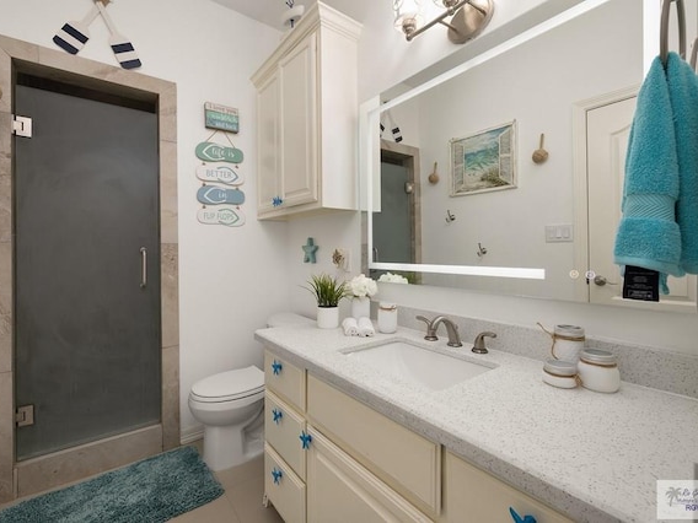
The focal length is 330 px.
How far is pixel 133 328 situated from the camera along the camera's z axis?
204 cm

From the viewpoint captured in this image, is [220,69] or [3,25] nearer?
[3,25]

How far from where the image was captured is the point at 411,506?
76 centimetres

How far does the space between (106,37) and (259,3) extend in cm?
94

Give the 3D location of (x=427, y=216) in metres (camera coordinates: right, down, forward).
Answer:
(0.35, -0.20, 1.46)

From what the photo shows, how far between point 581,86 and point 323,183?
3.47ft

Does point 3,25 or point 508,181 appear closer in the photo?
point 508,181

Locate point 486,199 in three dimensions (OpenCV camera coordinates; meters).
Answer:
(0.52, -0.24, 1.24)

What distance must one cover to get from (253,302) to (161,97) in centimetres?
140

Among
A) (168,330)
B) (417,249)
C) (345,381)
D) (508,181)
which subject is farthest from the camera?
(168,330)

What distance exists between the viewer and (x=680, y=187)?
592 mm

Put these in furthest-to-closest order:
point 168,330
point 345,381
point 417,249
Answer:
point 168,330 → point 417,249 → point 345,381

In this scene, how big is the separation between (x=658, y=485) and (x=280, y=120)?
6.57 ft

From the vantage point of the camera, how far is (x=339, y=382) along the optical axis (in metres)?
0.96

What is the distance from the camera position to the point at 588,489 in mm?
482

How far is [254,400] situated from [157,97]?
1.89m

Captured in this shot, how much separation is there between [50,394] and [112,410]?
31 cm

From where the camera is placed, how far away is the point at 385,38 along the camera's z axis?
162 centimetres

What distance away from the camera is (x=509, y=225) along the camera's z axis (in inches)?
45.7

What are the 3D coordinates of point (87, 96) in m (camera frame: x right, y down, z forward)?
(-1.52, -0.96, 1.93)

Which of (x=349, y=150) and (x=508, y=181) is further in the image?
(x=349, y=150)

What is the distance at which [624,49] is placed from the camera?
88cm

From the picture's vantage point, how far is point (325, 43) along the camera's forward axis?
63.5 inches
